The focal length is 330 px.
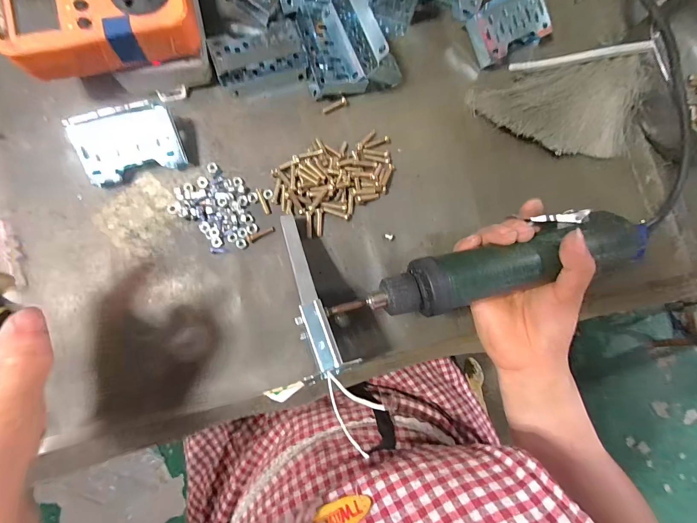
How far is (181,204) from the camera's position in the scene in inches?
10.93

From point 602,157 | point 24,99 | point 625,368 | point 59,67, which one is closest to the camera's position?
point 59,67

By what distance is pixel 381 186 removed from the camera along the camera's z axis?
0.962 feet

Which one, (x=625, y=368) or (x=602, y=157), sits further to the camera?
(x=625, y=368)

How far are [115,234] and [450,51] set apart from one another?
350mm

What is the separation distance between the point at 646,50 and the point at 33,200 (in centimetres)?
53.4

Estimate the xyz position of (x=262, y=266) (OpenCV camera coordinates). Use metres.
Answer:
(-0.074, 0.004, 0.284)

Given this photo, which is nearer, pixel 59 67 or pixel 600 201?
pixel 59 67

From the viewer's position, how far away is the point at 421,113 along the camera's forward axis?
312 millimetres

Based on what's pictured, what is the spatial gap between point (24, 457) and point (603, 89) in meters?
0.48

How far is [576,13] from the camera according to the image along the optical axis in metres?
0.35

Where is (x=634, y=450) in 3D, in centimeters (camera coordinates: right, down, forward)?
(94.1, 62.1, 109.2)

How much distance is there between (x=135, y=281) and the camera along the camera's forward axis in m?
0.27

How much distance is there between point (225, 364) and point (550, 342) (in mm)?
256

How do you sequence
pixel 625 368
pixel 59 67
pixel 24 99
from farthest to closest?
pixel 625 368 > pixel 24 99 > pixel 59 67

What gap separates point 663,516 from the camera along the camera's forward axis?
105.3 cm

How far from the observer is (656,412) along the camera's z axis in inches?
42.72

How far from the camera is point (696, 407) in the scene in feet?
3.79

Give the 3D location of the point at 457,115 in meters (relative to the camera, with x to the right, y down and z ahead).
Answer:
(0.103, -0.137, 0.313)

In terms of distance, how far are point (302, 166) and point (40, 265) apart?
0.741 ft

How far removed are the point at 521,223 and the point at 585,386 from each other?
126.1 centimetres

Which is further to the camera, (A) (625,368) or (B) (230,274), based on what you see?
(A) (625,368)

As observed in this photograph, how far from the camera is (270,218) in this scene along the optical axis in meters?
0.29
